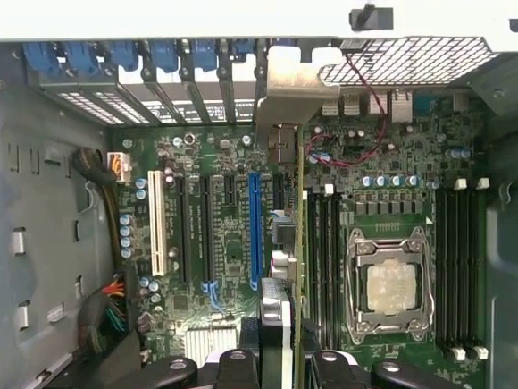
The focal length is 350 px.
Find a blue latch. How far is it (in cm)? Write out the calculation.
Pixel: (123, 55)
Edges: (111, 55), (137, 55)
Size in pixels = 137 - 111 = 26 px
Physical size ≈ 1.3 cm
Distance = focal length × physical size / size in pixels = 350 × 1.3 / 26 = 17.5 cm
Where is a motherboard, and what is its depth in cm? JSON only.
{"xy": [226, 241], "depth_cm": 30.4}
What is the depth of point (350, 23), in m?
0.152
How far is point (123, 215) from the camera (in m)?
0.298
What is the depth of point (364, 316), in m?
0.307
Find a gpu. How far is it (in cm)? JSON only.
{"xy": [275, 321], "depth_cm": 12.9}
